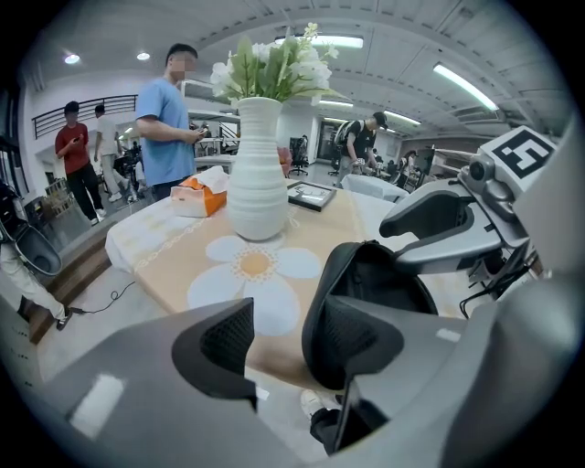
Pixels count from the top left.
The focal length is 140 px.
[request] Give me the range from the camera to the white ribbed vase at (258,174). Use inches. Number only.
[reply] 6.6
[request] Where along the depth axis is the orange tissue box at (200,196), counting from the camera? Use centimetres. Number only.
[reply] 25.2
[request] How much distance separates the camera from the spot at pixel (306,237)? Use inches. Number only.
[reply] 10.0
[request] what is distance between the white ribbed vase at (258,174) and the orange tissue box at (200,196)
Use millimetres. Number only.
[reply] 164
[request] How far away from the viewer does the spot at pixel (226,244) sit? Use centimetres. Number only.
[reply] 21.5
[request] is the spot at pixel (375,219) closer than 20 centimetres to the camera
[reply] No
